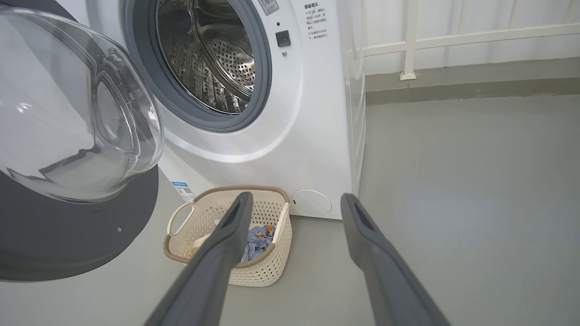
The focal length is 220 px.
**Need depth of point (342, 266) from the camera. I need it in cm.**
It's 48.4 cm away.

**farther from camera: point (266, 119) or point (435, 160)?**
Point (435, 160) is farther.

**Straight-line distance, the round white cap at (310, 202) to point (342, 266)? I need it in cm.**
Looks like 15.8 cm.

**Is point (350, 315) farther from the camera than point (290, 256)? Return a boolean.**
false

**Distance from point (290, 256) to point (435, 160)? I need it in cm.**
About 52.3 cm apart.

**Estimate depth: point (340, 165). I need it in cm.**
Looks like 44.8 cm.

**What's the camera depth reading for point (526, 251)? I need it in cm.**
About 41.3 cm from the camera.

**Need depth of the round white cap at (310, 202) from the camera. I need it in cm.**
It's roughly 55.4 cm from the lens.

